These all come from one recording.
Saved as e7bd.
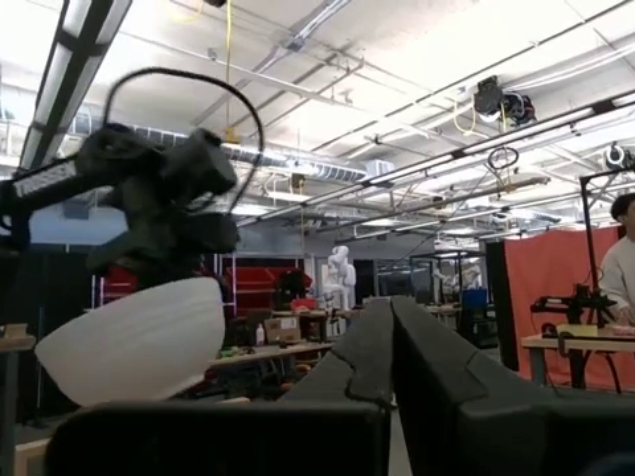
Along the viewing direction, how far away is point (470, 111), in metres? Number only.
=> 3.96
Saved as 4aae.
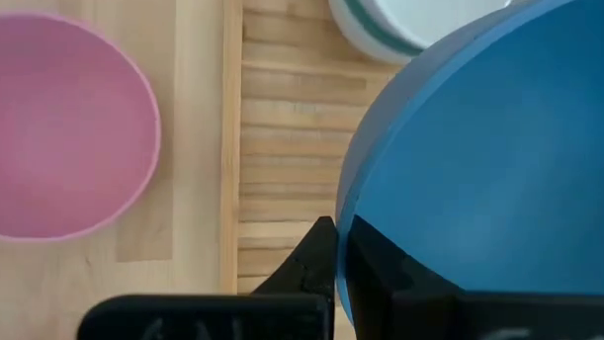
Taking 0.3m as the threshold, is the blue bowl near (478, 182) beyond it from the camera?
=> No.
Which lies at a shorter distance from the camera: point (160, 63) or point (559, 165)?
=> point (559, 165)
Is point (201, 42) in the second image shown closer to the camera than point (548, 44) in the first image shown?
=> Yes.
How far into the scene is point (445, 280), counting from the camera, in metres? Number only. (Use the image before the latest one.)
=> 5.45
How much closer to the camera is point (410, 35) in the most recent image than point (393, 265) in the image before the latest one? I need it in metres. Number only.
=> 5.14
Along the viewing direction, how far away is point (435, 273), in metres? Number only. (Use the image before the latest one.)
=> 5.43
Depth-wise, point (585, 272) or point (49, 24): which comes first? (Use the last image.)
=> point (585, 272)
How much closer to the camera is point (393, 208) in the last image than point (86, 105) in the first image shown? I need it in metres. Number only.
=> 3.29
